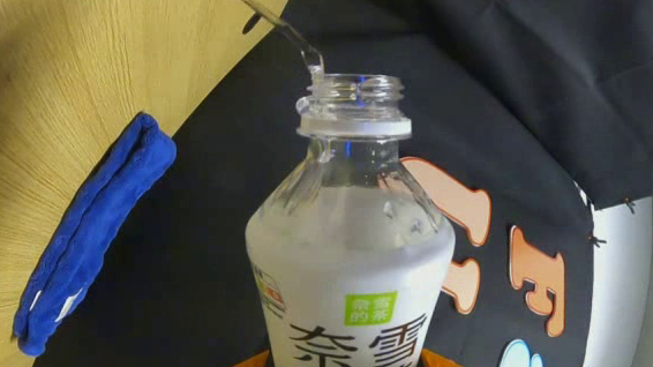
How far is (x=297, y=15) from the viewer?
0.73 metres

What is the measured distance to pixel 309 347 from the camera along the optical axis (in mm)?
80

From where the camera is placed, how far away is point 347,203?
3.21 inches

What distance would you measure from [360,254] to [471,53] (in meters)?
0.84

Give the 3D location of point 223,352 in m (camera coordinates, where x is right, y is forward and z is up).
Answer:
(-0.141, 0.433, -0.256)

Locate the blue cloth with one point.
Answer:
[95,232]

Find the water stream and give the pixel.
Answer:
(245, 1)

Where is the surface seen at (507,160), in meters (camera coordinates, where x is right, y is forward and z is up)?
(0.459, 0.857, 0.067)

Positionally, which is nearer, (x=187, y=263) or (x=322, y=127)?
(x=322, y=127)

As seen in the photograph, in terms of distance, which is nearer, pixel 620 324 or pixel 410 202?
pixel 410 202

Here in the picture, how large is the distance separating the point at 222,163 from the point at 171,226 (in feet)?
0.44

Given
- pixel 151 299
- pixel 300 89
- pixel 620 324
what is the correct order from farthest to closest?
pixel 620 324 > pixel 300 89 > pixel 151 299

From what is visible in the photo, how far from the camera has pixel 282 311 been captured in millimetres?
82

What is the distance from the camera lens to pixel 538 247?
848 mm

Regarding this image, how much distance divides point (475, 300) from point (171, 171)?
24.20 inches

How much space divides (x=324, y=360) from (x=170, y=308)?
1.421ft

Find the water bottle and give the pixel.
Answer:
(348, 284)

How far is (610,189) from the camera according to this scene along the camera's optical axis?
1.06m

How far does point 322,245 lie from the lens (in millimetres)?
75

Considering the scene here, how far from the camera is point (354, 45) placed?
757 mm
